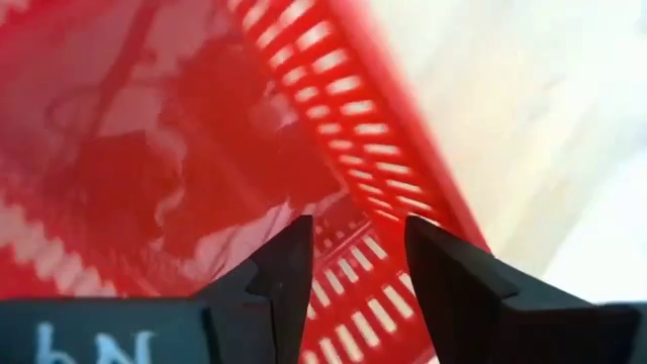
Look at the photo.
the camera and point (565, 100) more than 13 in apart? no
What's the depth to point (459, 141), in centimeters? 13.5 cm
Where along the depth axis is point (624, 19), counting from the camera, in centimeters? 14.2 cm
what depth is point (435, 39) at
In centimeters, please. 12.0 cm
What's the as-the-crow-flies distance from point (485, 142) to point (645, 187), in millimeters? 117 mm
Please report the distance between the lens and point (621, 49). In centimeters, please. 14.5 cm
